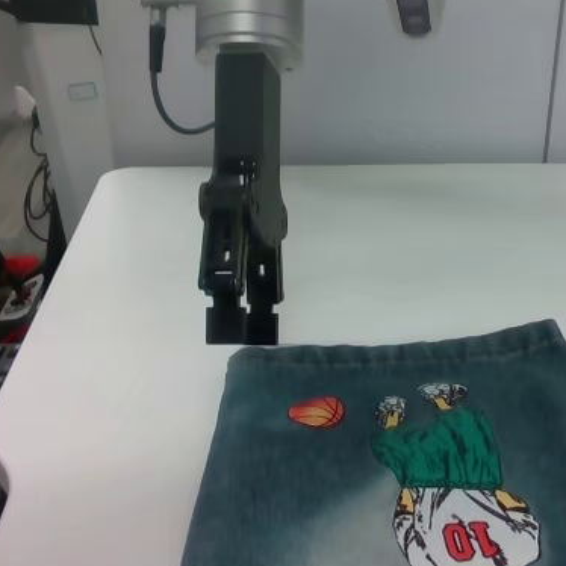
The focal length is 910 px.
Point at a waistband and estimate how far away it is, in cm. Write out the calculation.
Position in the image: (534, 336)
Endpoints: (229, 368), (562, 336)
Size in pixels = √((562 - 229)² + (368 - 336)²) = 335 px
Actual size ≈ 19.3 cm
Distance = focal length × actual size / size in pixels = 910 × 19.3 / 335 = 52.4 cm
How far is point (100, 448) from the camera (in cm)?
43.4
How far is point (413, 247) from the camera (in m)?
0.66
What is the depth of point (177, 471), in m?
0.42
